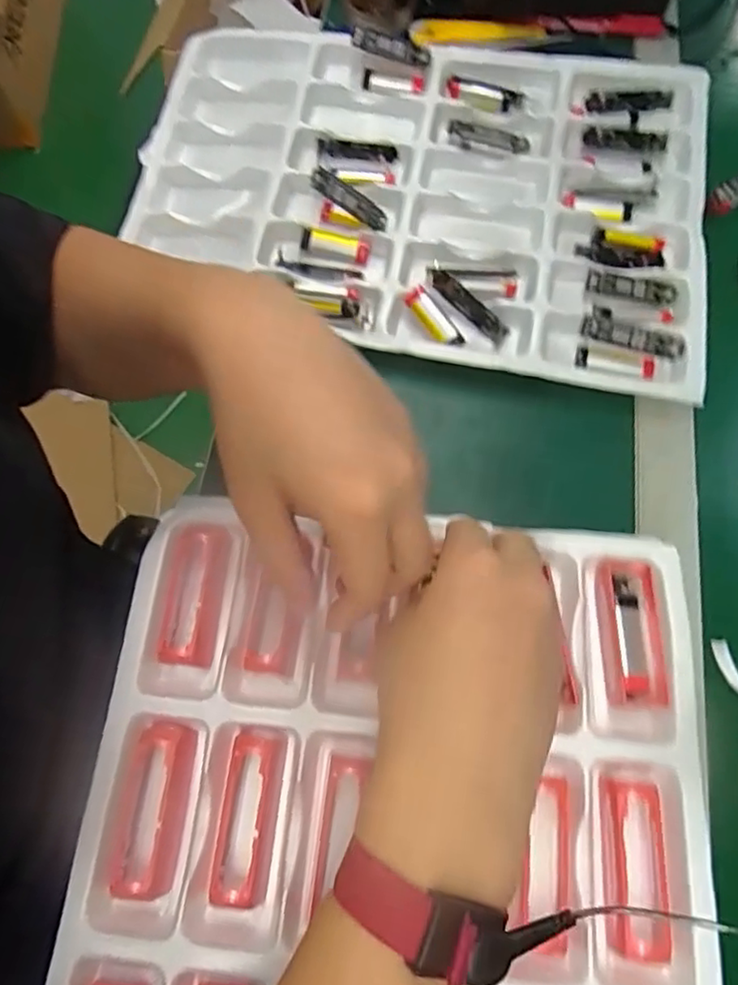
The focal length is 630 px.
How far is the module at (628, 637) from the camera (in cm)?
35.5
